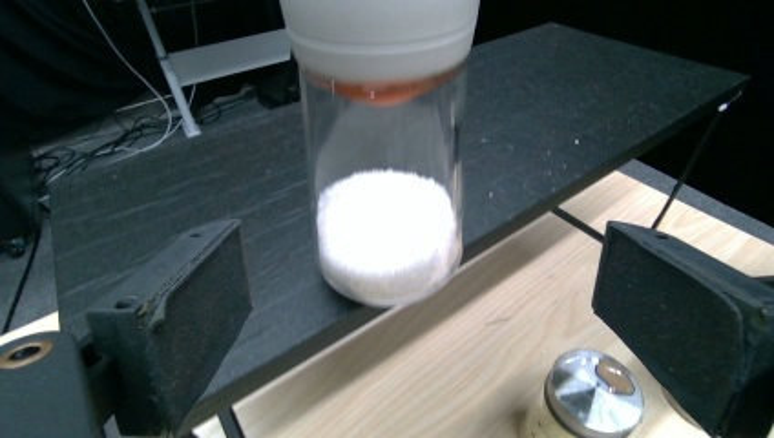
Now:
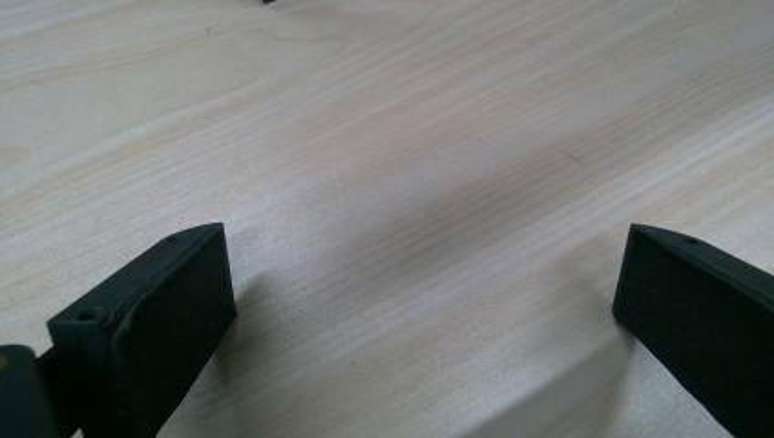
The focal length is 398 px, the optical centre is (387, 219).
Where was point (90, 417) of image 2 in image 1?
on the gripper
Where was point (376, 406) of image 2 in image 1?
out of view
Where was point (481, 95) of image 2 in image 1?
out of view
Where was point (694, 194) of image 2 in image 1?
out of view
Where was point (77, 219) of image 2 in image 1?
out of view
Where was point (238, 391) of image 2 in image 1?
out of view
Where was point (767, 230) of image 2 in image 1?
out of view
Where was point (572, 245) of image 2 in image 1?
out of view
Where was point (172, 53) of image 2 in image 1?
out of view
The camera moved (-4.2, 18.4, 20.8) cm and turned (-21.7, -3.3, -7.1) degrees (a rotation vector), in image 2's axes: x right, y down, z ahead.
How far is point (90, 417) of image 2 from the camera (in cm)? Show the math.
Same point in image 1: it moves with the camera, so can't triangulate
Depth by eye ~ 5.6 cm
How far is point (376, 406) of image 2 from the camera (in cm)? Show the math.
Same point in image 1: out of view, so can't triangulate
Depth by eye ~ 8.9 cm
